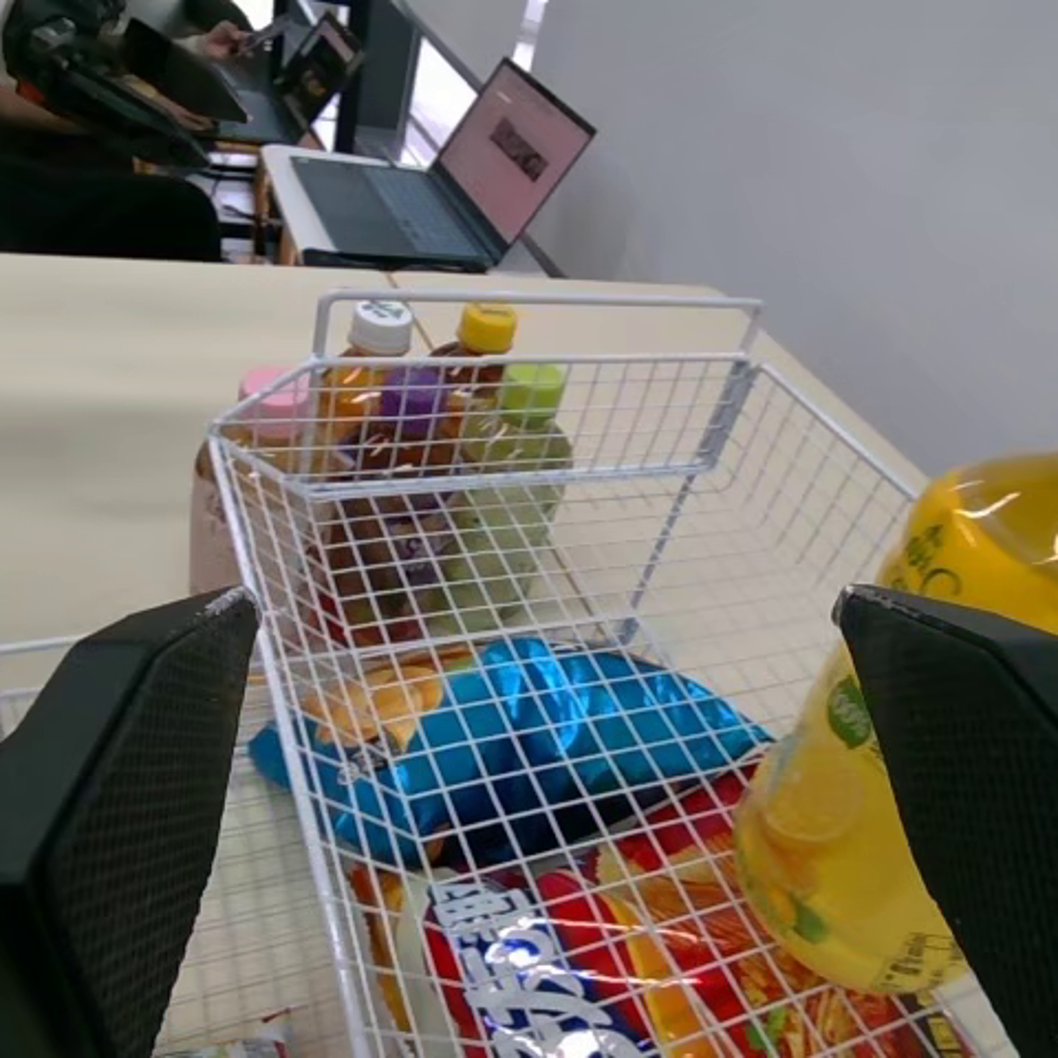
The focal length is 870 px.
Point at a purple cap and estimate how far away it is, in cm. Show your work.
Pixel: (419, 391)
Opposite edges: (382, 401), (446, 401)
Size in pixels = 446 - 382 = 64 px
Real size: about 2.8 cm
Depth = focal length * real size / size in pixels = 870 * 2.8 / 64 = 38.1 cm
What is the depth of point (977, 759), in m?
0.076
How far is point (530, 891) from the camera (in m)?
0.287
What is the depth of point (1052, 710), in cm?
6.8
